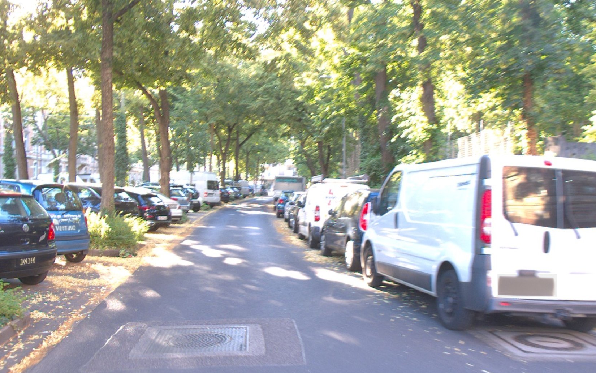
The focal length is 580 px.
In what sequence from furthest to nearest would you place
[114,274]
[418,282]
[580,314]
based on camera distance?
[114,274] → [418,282] → [580,314]

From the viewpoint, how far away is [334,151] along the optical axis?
4858cm

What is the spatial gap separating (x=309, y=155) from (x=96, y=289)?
154 ft

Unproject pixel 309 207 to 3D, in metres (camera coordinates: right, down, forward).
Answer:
(0.32, 0.58, 17.13)

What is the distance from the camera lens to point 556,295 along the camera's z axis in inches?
231

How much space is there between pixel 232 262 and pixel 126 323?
19.3 ft

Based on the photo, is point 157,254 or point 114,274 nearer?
point 114,274

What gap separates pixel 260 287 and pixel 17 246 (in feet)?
12.2

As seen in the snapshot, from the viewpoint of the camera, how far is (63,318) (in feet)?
24.3

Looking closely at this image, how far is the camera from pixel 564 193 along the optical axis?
20.7 ft

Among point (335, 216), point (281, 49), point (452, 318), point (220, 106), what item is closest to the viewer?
point (452, 318)

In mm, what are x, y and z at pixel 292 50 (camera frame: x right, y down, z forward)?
(-135, -3353, 15109)

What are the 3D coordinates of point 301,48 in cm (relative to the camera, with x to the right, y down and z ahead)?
(9, -330, 1460)

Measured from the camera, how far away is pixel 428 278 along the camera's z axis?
24.4 ft

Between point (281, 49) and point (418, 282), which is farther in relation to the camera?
point (281, 49)

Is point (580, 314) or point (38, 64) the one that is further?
point (38, 64)

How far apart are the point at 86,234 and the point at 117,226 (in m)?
3.11

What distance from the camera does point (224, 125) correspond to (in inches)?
2145

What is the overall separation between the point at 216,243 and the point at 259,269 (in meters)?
6.17

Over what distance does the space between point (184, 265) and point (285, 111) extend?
31.4 meters

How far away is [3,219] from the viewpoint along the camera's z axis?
8148 mm

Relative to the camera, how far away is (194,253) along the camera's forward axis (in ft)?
49.1

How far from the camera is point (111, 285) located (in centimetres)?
983
